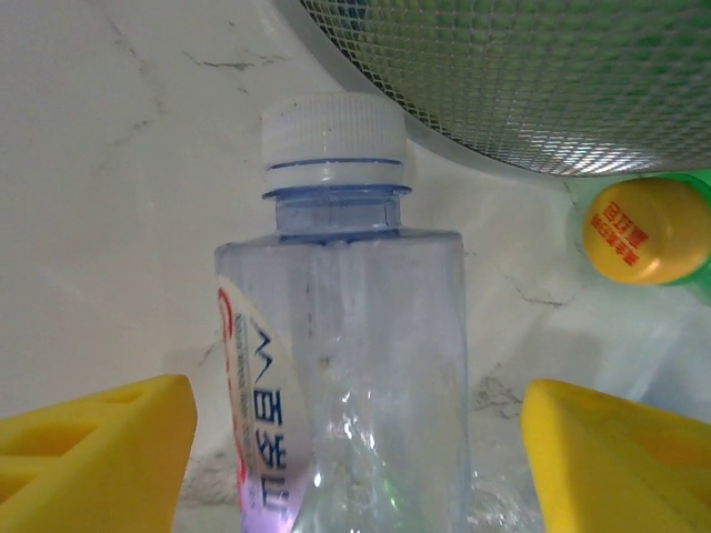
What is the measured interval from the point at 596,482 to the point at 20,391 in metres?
0.127

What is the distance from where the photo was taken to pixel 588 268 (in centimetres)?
15.8

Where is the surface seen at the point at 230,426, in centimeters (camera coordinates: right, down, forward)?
(-3.5, 4.6, 12.4)

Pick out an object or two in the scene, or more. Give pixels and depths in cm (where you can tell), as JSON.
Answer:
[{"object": "clear bottle", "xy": [344, 333]}, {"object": "yellow cap", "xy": [646, 231], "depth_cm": 11.4}]

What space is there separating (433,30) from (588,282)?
0.118 m

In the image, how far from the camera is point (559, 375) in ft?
0.517

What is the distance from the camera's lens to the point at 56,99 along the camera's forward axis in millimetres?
105

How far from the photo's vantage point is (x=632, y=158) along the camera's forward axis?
9.8 cm

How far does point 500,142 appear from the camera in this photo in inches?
4.32

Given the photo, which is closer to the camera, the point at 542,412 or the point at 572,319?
the point at 542,412

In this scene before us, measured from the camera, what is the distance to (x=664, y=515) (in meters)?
0.052

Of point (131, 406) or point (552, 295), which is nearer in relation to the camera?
point (131, 406)

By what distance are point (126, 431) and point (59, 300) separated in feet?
0.184

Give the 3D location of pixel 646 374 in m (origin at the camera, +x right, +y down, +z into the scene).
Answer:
(0.116, 0.044, 0.171)

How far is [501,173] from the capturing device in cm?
14.2

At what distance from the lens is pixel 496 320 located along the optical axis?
0.147 meters

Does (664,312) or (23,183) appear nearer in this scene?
(23,183)

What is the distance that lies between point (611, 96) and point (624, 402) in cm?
5.4
